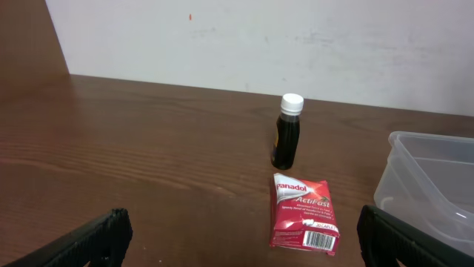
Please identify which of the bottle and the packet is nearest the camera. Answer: the packet
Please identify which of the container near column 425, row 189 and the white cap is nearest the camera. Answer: the container
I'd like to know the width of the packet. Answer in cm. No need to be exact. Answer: roughly 7cm
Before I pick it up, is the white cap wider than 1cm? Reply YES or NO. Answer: YES
